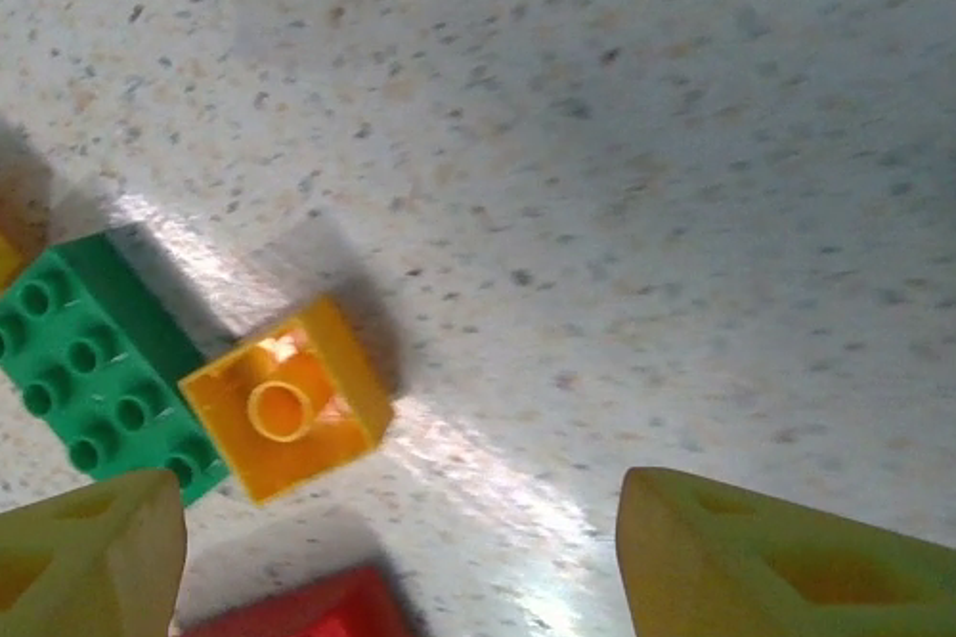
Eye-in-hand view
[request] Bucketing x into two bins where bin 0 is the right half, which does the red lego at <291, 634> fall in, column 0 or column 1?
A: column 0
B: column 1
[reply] B
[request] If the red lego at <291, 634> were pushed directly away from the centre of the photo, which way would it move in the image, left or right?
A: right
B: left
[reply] B
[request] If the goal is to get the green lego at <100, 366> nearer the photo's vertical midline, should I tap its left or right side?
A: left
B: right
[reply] A
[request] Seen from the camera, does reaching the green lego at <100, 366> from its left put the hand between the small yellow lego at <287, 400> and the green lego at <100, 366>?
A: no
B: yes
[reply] A
